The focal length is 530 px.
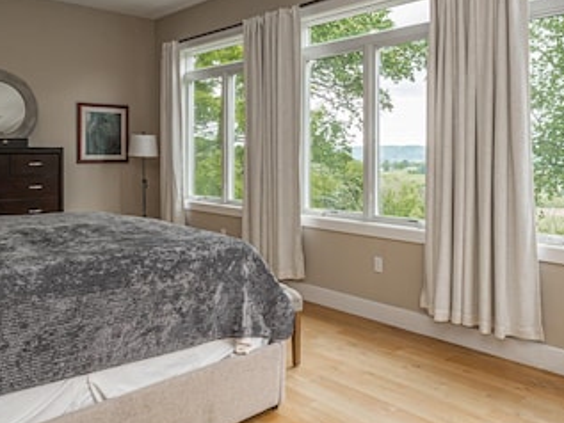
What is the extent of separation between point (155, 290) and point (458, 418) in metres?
1.56

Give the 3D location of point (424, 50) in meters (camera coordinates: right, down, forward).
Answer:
(1.01, -1.15, 3.73)

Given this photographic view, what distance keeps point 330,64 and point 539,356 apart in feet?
8.51

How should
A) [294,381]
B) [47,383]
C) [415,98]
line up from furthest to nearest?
[415,98] → [294,381] → [47,383]

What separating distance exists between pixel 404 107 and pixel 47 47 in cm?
374

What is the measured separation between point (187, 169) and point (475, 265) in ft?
11.5

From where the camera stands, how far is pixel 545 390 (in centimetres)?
293

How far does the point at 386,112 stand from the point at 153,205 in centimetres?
337

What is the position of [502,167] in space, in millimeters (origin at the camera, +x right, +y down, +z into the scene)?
(1274, -262, 3117)

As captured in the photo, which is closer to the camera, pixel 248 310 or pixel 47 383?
pixel 47 383

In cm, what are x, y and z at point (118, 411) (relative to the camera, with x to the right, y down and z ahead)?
(-60, 72, 199)

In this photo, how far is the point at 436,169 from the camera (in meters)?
3.48

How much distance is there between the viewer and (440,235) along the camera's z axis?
345 cm

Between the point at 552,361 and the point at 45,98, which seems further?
the point at 45,98

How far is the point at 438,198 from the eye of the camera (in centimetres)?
347

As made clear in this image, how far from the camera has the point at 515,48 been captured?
300 centimetres

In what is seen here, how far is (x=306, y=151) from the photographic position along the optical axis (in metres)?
4.55

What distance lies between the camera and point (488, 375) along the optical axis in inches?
122

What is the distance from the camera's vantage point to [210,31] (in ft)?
17.4

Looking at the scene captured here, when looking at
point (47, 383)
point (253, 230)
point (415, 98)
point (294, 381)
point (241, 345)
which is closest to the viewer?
point (47, 383)

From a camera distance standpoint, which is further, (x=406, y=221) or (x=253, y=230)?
(x=253, y=230)

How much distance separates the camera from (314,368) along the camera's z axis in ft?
10.4

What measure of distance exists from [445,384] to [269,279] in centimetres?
121
